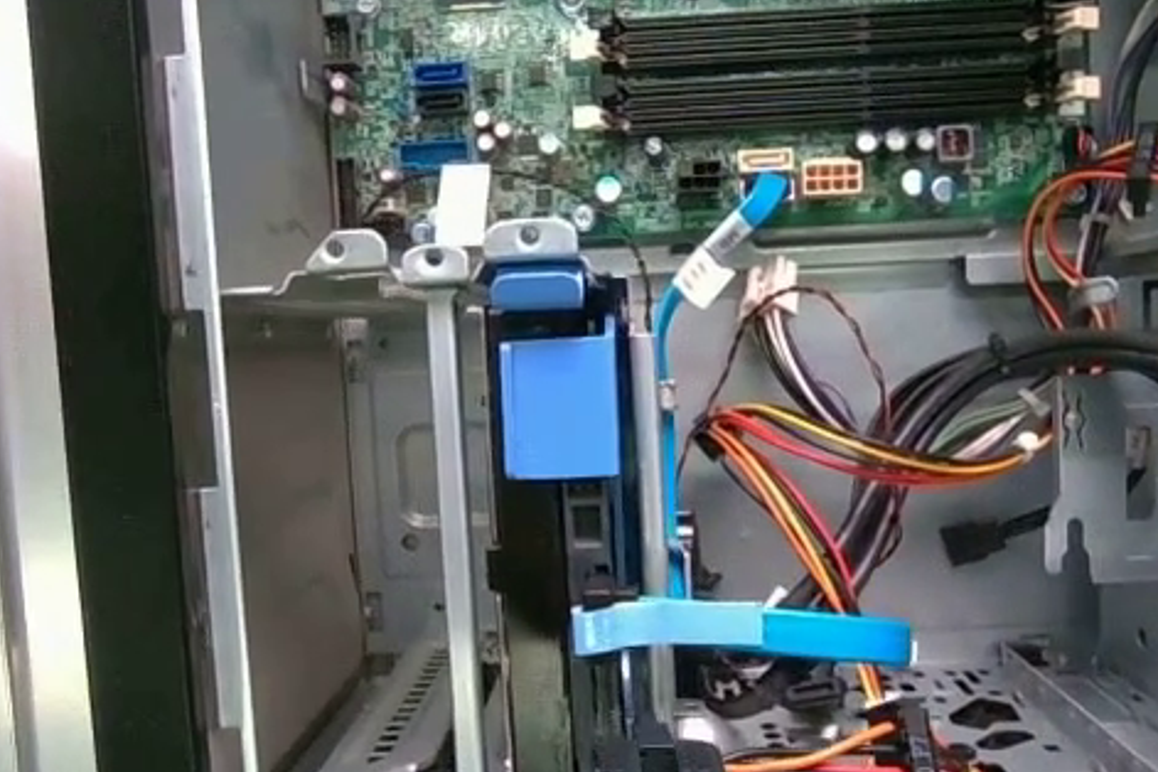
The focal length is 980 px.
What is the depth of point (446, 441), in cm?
18.4
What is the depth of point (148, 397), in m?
0.166
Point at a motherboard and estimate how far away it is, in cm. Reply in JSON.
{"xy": [635, 8], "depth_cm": 30.9}
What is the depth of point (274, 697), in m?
0.235
